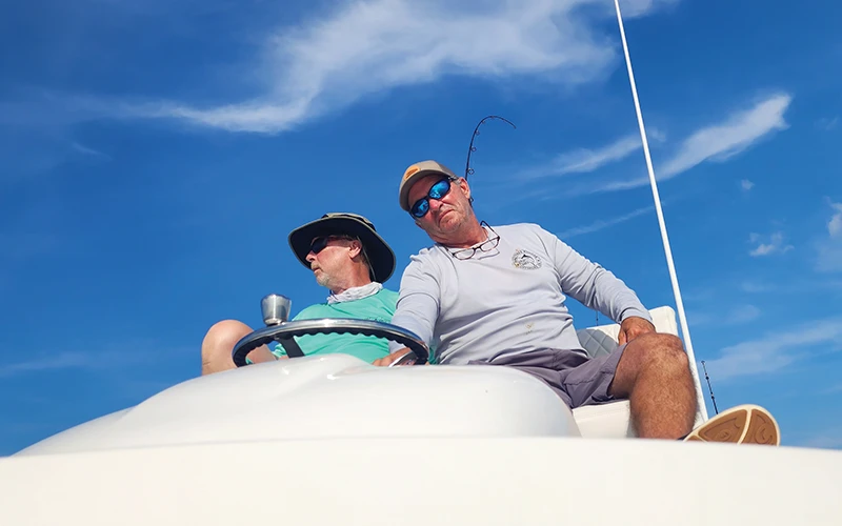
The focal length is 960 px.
At its longest, the eyeglasses at (479, 246) measures roughly fourteen centimetres.
Tip to tip, the steering wheel at (331, 328) measures about thirty-two centimetres.
In terms of distance to the camera, between the steering wheel at (331, 328) and the eyeglasses at (479, 246) the larger belongs to the eyeglasses.
